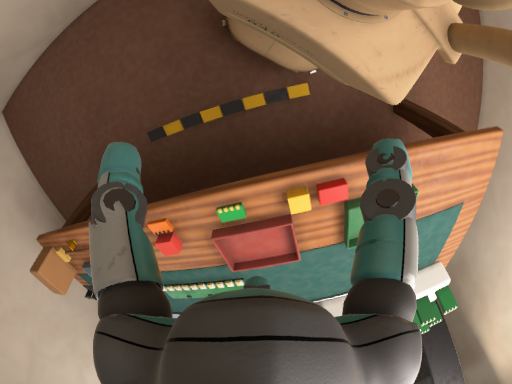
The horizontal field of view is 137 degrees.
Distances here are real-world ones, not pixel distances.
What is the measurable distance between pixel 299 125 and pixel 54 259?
167.4cm

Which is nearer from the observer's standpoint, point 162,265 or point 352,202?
point 352,202

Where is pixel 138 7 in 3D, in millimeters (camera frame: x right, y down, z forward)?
(-661, -1038, 757)

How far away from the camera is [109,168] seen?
0.079m

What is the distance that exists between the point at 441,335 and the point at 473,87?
7.125 ft

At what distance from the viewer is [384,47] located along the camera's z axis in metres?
0.212

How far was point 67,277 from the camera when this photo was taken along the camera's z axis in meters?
0.846

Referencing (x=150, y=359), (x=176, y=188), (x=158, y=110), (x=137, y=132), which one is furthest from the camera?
(x=176, y=188)

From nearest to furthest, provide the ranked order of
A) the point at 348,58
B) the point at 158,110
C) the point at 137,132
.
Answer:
1. the point at 348,58
2. the point at 158,110
3. the point at 137,132

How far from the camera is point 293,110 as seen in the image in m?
1.183

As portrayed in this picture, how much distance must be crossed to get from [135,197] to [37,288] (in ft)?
8.196

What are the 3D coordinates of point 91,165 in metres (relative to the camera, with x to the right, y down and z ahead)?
(-1.318, -0.212, 1.359)

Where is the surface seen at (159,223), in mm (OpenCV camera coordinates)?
(-316, 103, 650)

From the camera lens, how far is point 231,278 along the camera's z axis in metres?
0.861

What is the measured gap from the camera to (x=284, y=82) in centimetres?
108.3

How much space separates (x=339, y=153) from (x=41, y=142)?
2475mm

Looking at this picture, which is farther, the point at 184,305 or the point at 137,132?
the point at 137,132

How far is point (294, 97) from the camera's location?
3.685 ft

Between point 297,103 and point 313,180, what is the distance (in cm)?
75.7

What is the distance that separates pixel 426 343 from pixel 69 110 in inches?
137.96

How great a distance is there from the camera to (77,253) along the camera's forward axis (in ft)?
2.598

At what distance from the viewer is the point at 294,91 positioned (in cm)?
110.2

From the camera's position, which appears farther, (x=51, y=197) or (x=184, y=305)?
(x=51, y=197)
